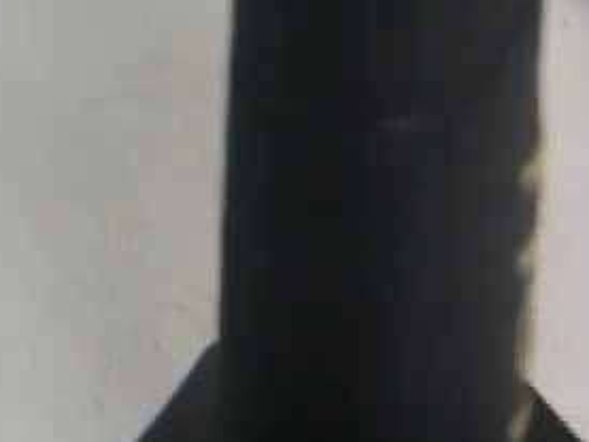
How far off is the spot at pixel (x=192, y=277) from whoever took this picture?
~26.2 cm
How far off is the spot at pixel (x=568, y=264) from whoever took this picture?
~20.3 cm
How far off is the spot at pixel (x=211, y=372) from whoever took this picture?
~11.0 cm
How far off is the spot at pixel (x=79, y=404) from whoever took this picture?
~27.5 cm
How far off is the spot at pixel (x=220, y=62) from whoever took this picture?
~27.4 cm
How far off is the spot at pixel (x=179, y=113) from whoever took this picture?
~27.9 cm
